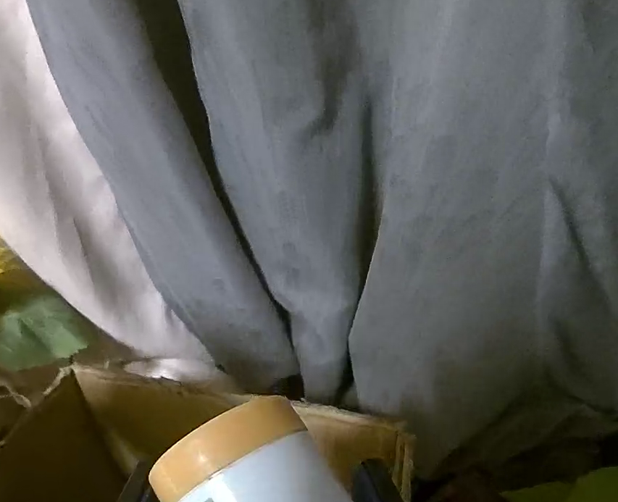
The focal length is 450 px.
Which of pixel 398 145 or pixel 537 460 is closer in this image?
pixel 398 145

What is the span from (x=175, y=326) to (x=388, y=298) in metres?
0.244

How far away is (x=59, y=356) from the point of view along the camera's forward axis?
302mm

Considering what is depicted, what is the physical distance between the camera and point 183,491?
0.078m

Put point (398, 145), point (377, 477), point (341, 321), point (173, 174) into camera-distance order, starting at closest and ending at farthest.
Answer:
point (377, 477), point (398, 145), point (173, 174), point (341, 321)

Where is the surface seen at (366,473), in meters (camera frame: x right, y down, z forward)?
(0.015, 0.051, 0.096)

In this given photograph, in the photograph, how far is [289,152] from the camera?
0.240 m

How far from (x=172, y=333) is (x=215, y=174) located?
0.195 meters

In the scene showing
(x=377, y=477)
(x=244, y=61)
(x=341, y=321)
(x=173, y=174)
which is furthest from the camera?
(x=341, y=321)

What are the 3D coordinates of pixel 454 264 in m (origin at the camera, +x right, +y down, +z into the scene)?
(0.068, 0.004, 0.201)

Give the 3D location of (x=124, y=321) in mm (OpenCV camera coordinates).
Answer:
(-161, 58, 366)

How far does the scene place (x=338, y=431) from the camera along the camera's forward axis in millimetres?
236

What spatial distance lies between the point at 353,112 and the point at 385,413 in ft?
0.638

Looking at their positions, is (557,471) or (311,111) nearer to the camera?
(311,111)

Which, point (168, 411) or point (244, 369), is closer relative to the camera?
point (168, 411)

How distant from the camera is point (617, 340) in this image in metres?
0.249

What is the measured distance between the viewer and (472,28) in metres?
0.150

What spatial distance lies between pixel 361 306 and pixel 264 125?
0.377 ft

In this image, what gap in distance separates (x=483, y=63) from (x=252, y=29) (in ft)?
0.366

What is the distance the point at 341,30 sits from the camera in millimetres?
225

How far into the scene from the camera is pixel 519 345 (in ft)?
0.790

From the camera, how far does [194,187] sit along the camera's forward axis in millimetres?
243

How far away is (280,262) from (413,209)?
0.365 feet
